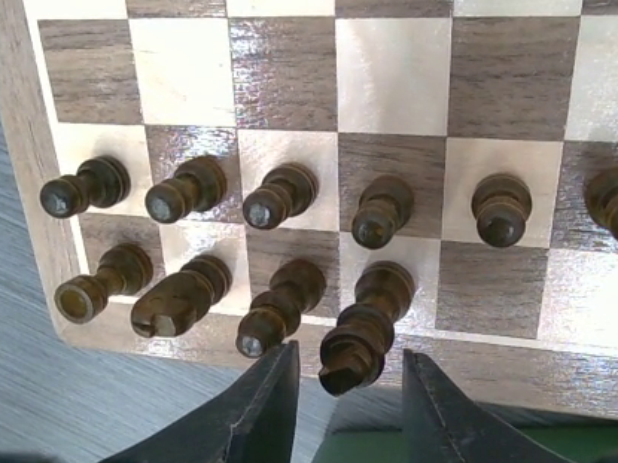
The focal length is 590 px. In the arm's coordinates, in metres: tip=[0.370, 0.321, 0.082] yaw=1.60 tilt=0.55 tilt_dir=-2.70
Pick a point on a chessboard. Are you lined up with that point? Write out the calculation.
Chessboard: pixel (440, 61)
Going straight down, the gripper lands at: (347, 361)
Offset right in the image ≈ 0.016 m
Offset up in the image ≈ 0.072 m
Image right, in the arm's axes = (cos(yaw), sin(yaw)) = (cos(1.60), sin(1.60)) = (-0.029, 1.000)
Image up, in the arm's axes = (-sin(yaw), cos(yaw)) = (-1.000, -0.029)
Move = offset right × image right + offset up × image up = 0.016 × (-0.029, 1.000) + 0.072 × (-1.000, -0.029) = (-0.072, 0.014) m
Goal = tip + move = (0.370, 0.321) + (-0.072, 0.014) = (0.298, 0.335) m
Distance to move = √((-0.072)² + 0.014²) = 0.073 m
Lined up (within 0.02 m)? 0.073 ≥ 0.02, so no
